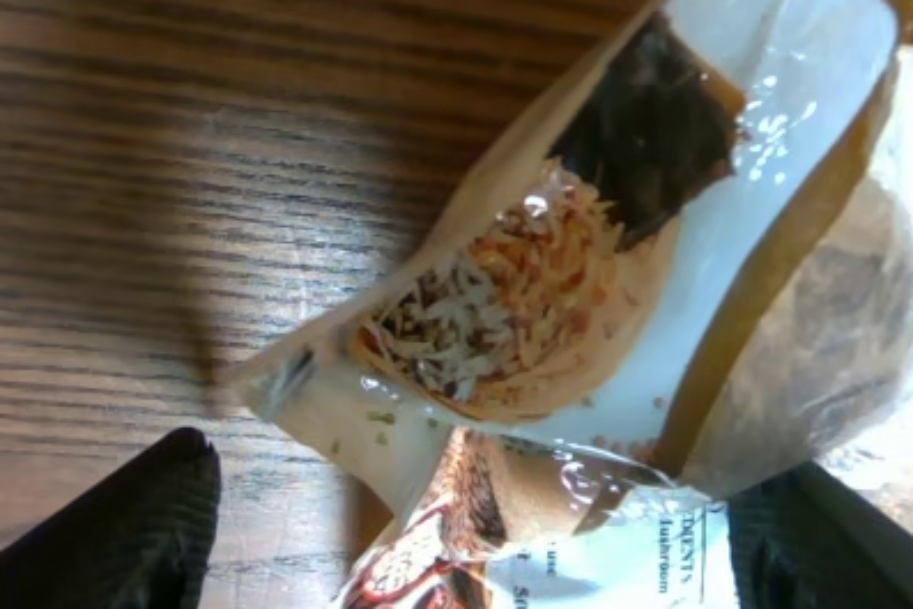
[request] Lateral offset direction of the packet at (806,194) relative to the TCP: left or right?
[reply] right
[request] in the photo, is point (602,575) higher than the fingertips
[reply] no
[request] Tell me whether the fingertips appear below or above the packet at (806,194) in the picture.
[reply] below
